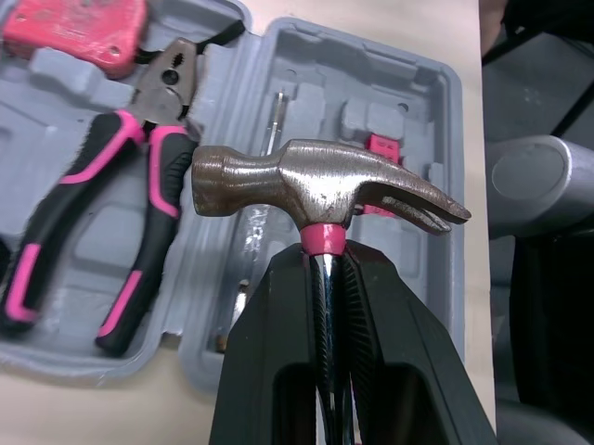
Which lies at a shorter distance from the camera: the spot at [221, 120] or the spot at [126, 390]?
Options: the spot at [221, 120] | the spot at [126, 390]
the spot at [126, 390]
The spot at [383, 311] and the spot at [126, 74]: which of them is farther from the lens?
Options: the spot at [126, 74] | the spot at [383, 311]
the spot at [126, 74]
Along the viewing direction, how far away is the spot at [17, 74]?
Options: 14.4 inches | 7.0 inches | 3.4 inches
7.0 inches
